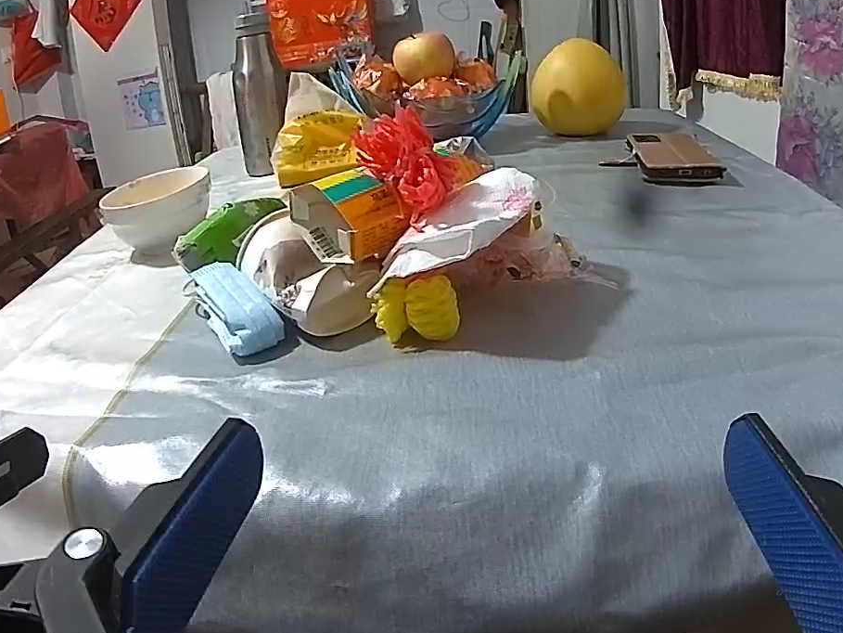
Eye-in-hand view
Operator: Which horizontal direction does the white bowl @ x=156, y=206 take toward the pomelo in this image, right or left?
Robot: Right.
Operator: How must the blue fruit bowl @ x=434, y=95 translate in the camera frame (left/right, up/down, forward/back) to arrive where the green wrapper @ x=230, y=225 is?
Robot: Left: 11.6 centimetres; down: 17.6 centimetres; back: 29.2 centimetres.
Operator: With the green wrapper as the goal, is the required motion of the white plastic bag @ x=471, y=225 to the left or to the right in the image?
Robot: Left.
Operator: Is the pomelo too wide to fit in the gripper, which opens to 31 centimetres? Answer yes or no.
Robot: No.
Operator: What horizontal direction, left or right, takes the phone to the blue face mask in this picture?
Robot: Left.
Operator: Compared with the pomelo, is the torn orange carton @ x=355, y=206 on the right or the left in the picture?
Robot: Left.
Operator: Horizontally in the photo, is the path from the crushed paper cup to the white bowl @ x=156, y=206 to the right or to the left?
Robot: Left.
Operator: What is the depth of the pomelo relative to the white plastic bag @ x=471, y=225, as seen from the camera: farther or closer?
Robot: Farther.
